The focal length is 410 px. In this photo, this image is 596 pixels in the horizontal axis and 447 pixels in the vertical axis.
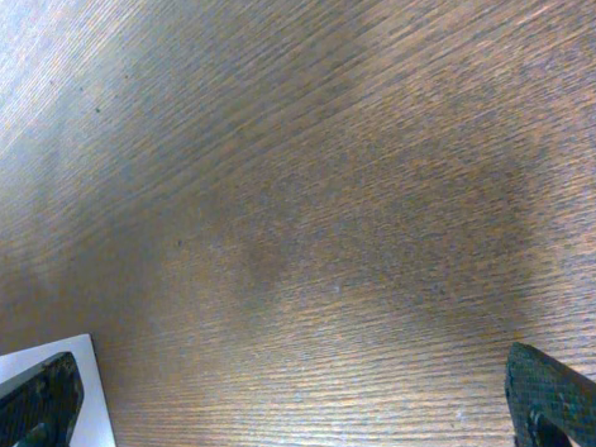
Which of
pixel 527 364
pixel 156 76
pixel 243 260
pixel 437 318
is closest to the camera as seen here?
pixel 527 364

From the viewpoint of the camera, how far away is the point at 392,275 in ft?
0.469

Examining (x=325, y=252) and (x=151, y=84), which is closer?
(x=325, y=252)

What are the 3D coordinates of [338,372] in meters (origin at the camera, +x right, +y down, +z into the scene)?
(0.015, 0.056, 0.156)

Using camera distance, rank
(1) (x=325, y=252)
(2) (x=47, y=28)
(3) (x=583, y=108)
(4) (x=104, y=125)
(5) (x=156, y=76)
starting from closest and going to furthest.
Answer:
(3) (x=583, y=108) → (1) (x=325, y=252) → (5) (x=156, y=76) → (4) (x=104, y=125) → (2) (x=47, y=28)

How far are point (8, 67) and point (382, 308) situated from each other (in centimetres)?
32.5

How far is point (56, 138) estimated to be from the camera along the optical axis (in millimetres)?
262

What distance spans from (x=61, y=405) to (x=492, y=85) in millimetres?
137

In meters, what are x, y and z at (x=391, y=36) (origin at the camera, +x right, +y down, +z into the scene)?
(0.031, -0.063, 0.140)

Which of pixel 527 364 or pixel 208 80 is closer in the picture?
pixel 527 364

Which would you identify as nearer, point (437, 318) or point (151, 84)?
point (437, 318)

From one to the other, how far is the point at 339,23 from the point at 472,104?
0.057 metres

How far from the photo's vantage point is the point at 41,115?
0.890 ft

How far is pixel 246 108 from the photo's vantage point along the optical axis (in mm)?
175

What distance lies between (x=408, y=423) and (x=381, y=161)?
0.090 m

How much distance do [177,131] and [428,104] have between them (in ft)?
0.391

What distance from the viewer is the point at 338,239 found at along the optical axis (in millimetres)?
153

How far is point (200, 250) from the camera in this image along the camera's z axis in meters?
0.193

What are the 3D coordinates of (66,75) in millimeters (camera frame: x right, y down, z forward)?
(-147, -94, 252)

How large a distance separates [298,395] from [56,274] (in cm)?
19.7

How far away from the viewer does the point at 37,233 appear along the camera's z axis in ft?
0.924

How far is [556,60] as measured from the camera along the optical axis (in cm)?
11.6

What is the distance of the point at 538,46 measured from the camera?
0.118 m
